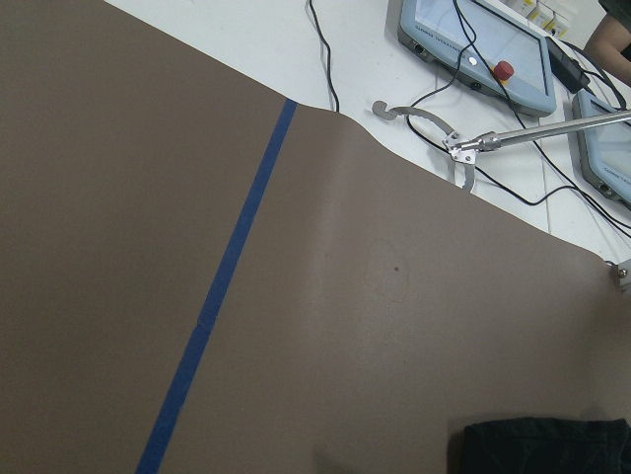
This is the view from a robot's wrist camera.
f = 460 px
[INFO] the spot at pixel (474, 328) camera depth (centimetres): 36
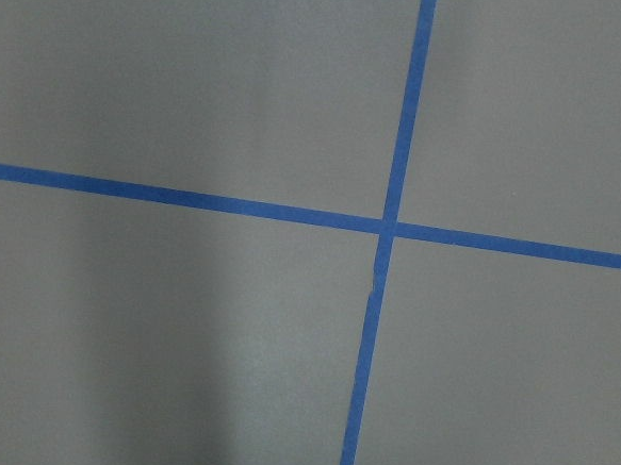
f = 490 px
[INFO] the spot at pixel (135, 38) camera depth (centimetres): 30
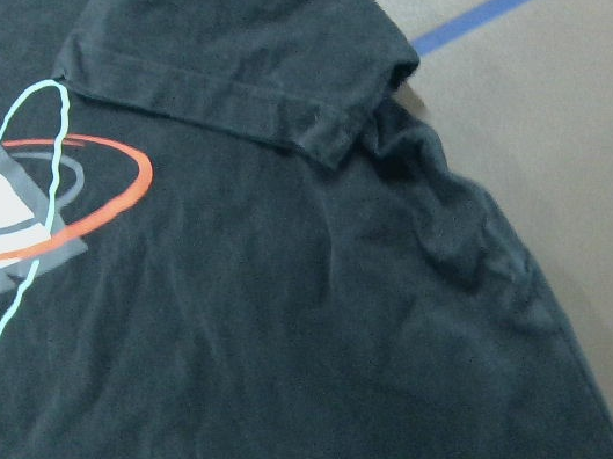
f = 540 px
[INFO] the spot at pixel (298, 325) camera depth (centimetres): 25
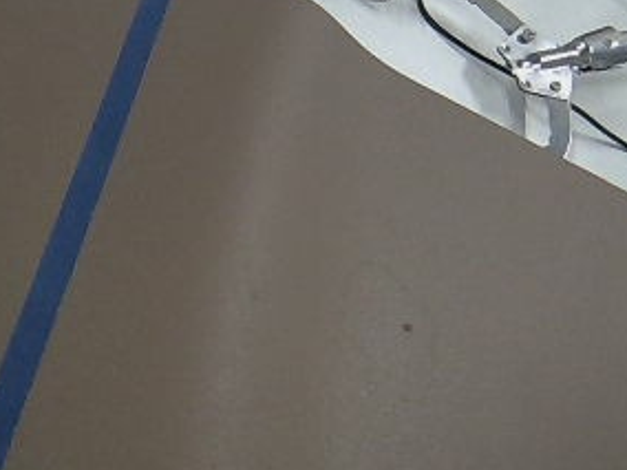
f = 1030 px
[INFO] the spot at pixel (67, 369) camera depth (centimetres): 29
